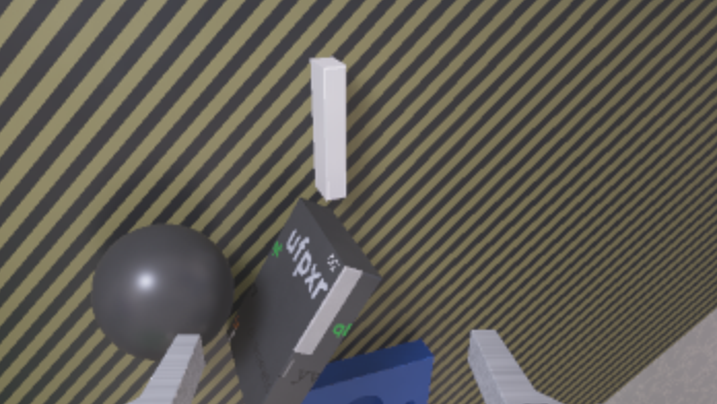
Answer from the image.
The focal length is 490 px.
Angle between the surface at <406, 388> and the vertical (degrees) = 89
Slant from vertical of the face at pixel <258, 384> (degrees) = 1
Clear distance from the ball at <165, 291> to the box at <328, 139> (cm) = 6.0
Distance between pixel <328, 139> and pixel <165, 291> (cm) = 10.5
